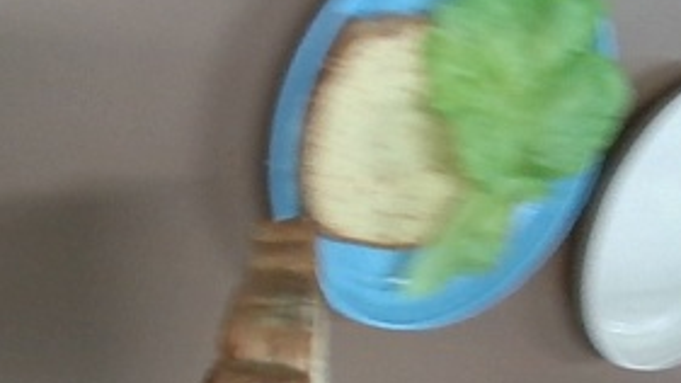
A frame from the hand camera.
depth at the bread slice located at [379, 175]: 0.429 metres.
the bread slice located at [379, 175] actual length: 0.104 metres.
